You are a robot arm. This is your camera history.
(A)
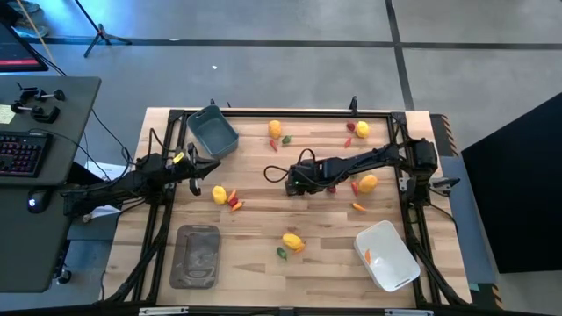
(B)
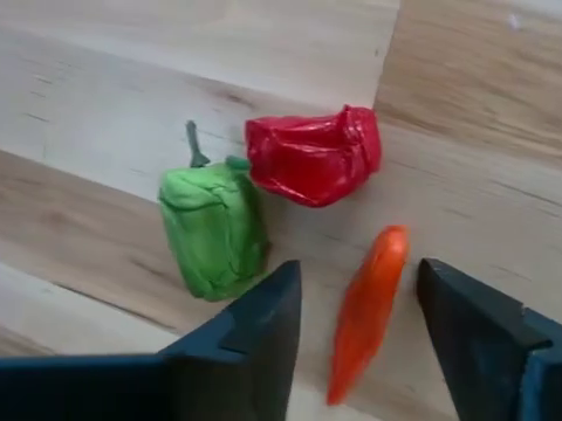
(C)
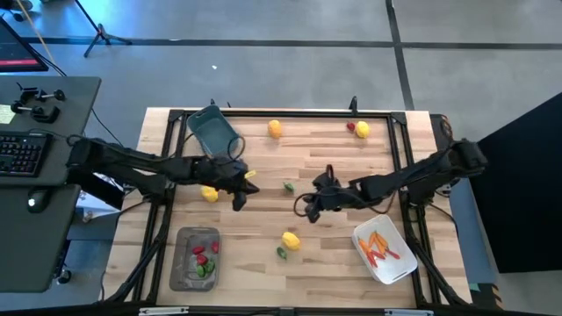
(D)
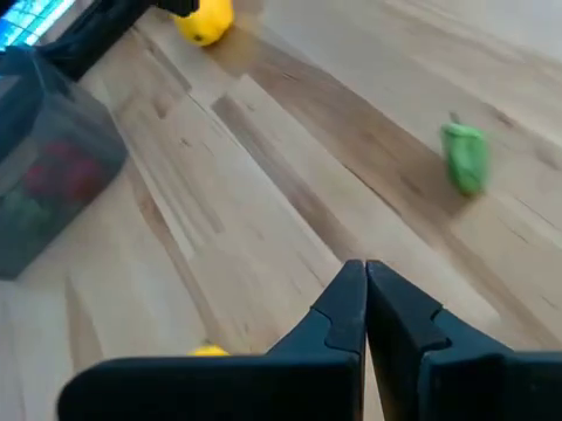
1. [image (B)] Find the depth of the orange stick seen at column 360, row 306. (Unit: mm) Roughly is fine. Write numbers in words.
One hundred six millimetres.
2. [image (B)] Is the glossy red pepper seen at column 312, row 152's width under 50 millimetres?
Yes.
